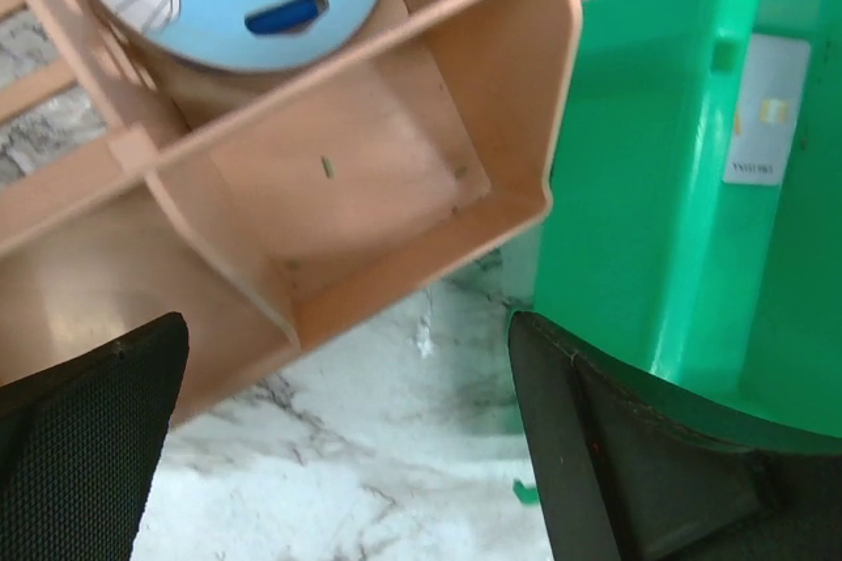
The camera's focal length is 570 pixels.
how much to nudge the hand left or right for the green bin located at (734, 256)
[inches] Right by 6.0 in.
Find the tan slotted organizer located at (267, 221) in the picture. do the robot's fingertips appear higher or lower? Lower.
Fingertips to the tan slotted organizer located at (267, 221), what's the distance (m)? 0.055 m.
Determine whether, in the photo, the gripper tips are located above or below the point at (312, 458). Above.
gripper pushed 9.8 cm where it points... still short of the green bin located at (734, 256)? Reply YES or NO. NO.
